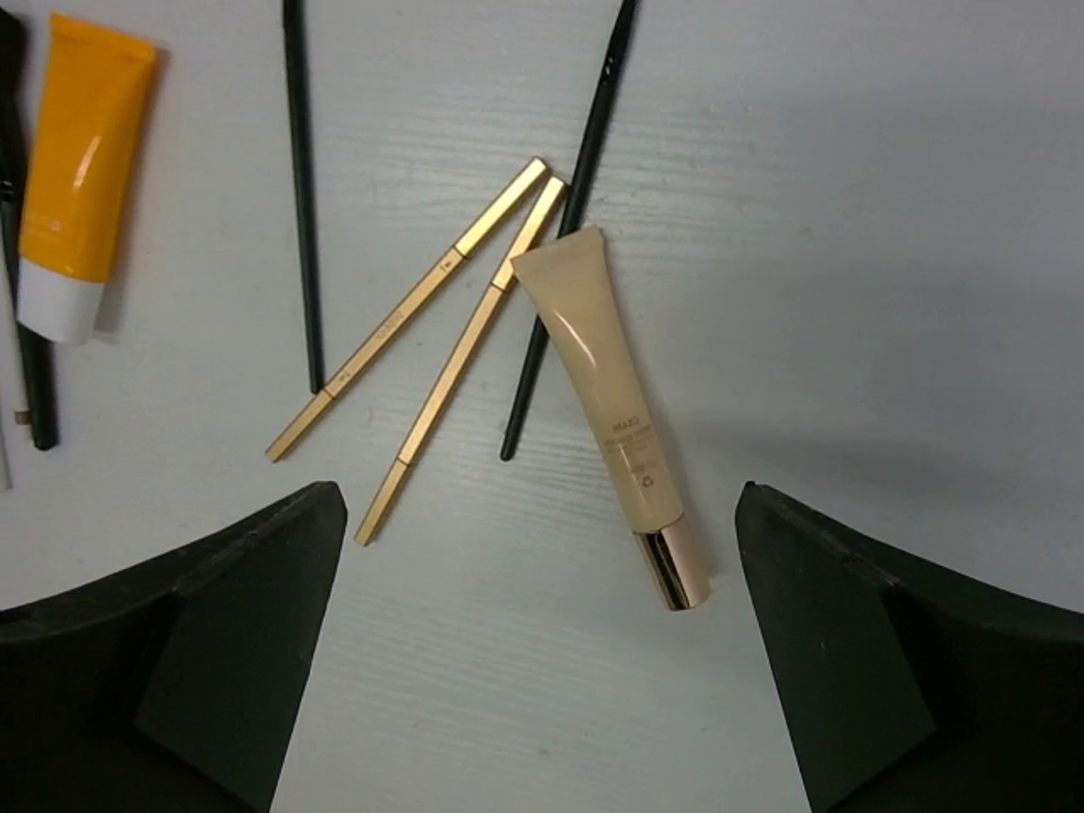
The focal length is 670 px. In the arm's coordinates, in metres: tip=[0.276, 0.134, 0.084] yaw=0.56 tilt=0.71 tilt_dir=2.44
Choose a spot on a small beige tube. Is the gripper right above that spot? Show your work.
Small beige tube: pixel (563, 275)
Going straight down, the gripper lands at: (592, 431)
Gap right in the image ≈ -0.011 m
Gap up in the image ≈ 0.048 m
Image right, in the arm's axes = (cos(yaw), sin(yaw)) = (cos(0.56), sin(0.56)) = (0.847, 0.531)
Image up, in the arm's axes = (-sin(yaw), cos(yaw)) = (-0.531, 0.847)
Move = gap right × image right + gap up × image up = -0.011 × (0.847, 0.531) + 0.048 × (-0.531, 0.847) = (-0.035, 0.035) m
Target = tip + move = (0.276, 0.134) + (-0.035, 0.035) = (0.241, 0.169) m
Length of the move = √((-0.035)² + 0.035²) = 0.049 m
Lined up (within 0.02 m)? 0.049 ≥ 0.02, so no
